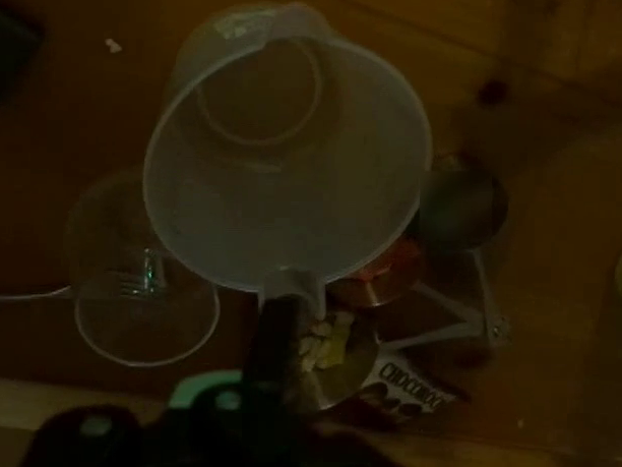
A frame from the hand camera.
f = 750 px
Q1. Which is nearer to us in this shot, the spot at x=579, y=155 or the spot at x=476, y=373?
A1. The spot at x=579, y=155.

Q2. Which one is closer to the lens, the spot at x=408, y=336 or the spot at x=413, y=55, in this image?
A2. The spot at x=413, y=55.

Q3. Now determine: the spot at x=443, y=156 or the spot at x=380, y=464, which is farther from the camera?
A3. The spot at x=443, y=156.

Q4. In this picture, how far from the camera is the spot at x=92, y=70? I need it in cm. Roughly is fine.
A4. 43 centimetres.

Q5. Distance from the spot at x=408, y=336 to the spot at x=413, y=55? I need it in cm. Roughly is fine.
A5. 22 centimetres.

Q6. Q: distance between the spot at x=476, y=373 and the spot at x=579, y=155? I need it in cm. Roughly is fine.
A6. 20 centimetres.

